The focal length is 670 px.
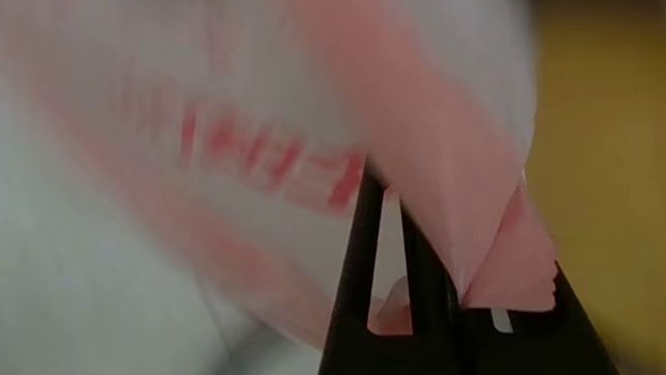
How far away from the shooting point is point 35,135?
0.434m

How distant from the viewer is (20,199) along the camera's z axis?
1.452 feet

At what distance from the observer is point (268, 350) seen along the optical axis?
52.3cm

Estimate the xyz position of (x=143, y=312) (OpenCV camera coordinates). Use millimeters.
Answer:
(-134, 88, 487)

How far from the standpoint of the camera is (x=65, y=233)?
456 millimetres

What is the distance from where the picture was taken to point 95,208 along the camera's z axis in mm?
457

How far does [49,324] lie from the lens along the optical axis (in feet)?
1.546

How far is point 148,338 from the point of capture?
0.494 m

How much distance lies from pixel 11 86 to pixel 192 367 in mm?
235

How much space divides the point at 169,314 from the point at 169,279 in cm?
2.7

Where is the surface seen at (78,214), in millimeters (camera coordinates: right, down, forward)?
(-169, 17, 455)

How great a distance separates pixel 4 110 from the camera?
424mm

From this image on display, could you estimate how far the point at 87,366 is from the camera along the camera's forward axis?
1.600 feet

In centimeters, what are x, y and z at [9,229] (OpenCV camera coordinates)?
(-21.0, 2.6, 44.6)
